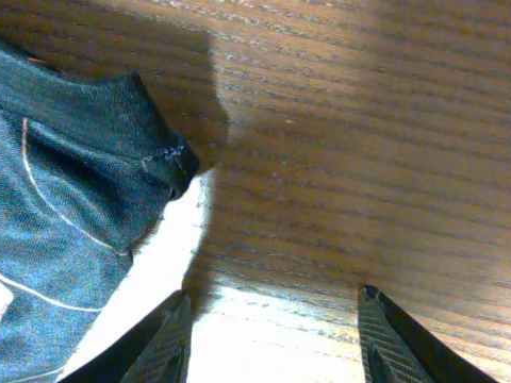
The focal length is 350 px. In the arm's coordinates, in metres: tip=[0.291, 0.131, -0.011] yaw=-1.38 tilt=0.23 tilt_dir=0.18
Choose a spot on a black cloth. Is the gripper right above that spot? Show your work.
Black cloth: pixel (64, 163)
Going straight down, the gripper lands at: (271, 312)
Error right in the image: about -0.049 m
Error up in the image: about 0.043 m
Image right, in the arm's axes = (cos(yaw), sin(yaw)) = (cos(-1.38), sin(-1.38)) = (0.190, -0.982)
Image up, in the arm's axes = (-sin(yaw), cos(yaw)) = (0.982, 0.190)
Move = error right * image right + error up * image up = -0.049 * (0.190, -0.982) + 0.043 * (0.982, 0.190) = (0.033, 0.056) m
Target = tip + move = (0.291, 0.131) + (0.033, 0.056) = (0.324, 0.187) m
Length of the move = sqrt(0.033^2 + 0.056^2) = 0.065 m
Lined up (within 0.02 m)? 0.065 >= 0.02, so no
